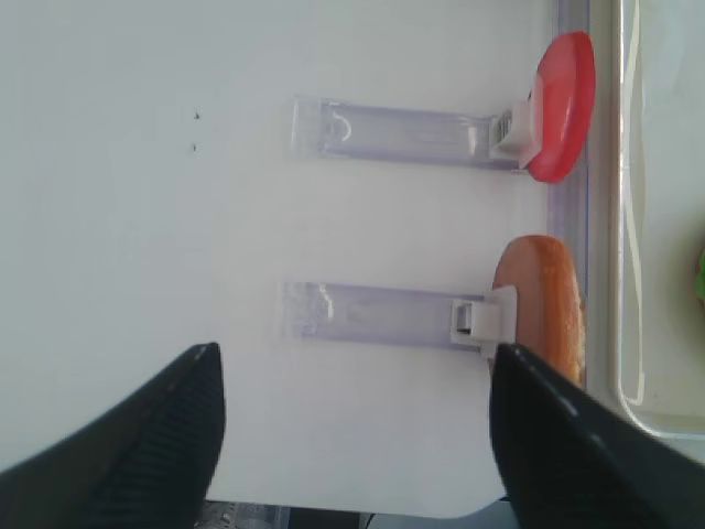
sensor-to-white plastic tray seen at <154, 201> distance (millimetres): 333
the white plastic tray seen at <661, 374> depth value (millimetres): 332
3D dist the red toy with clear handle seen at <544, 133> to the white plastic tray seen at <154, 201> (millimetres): 232
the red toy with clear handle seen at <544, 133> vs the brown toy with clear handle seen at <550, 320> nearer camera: brown toy with clear handle
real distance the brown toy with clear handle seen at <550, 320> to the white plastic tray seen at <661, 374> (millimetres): 144
